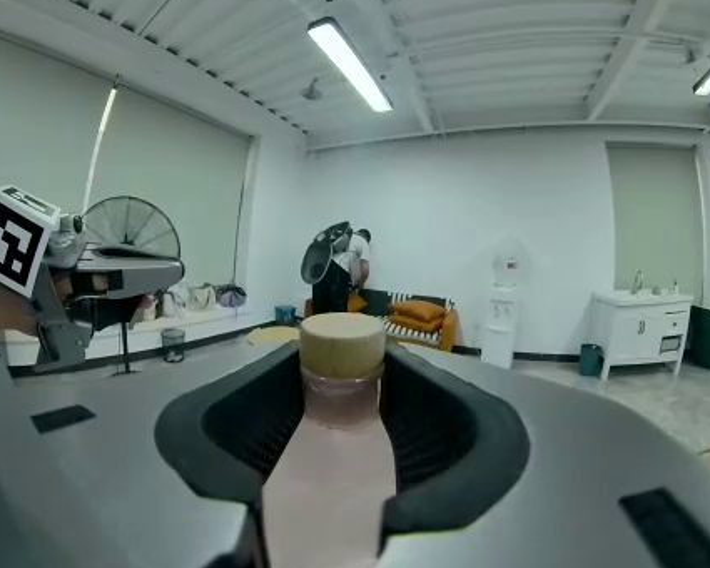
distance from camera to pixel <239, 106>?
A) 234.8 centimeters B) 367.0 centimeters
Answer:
A) 234.8 centimeters
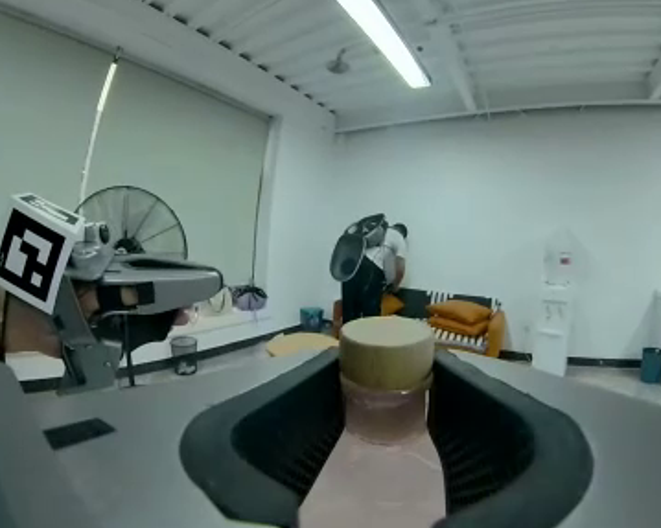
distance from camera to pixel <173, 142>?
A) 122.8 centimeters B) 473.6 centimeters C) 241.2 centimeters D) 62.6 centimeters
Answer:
C) 241.2 centimeters
